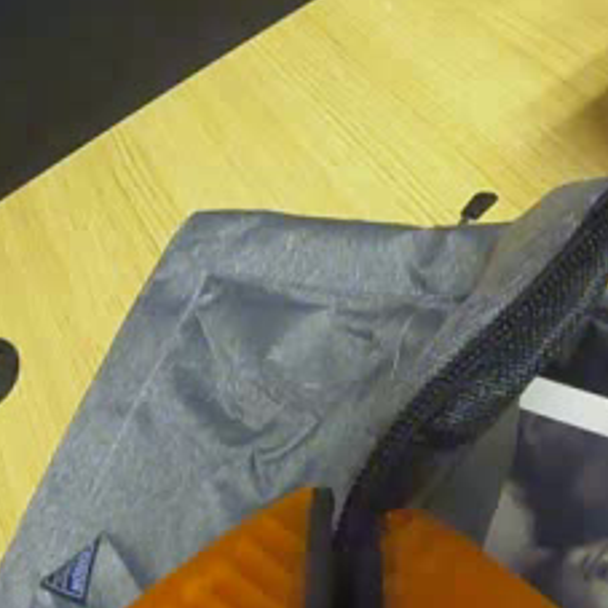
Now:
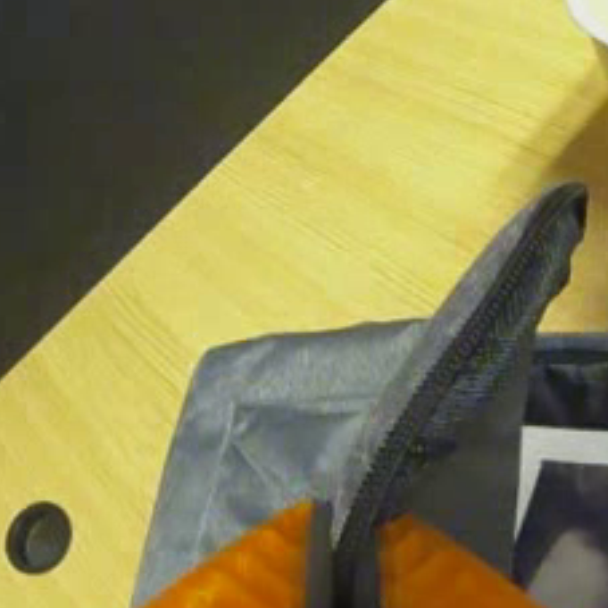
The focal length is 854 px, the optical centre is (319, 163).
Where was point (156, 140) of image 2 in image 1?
[197, 2]
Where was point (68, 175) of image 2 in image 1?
[100, 19]
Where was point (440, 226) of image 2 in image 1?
[456, 137]
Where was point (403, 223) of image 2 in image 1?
[420, 127]
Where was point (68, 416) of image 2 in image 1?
[46, 257]
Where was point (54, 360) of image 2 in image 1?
[44, 201]
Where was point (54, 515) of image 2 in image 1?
[6, 354]
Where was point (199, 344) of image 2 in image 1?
[189, 205]
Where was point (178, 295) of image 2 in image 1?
[182, 154]
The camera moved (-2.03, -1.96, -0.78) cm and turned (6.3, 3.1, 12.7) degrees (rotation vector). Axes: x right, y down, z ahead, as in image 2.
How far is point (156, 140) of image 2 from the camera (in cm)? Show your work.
Match in image 1: (197, 2)
Lens distortion: too large to triangulate
Depth by eye ~ 58.4 cm
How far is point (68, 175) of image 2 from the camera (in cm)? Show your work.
Match in image 1: (100, 19)
Lens distortion: too large to triangulate
Depth by eye ~ 54.1 cm
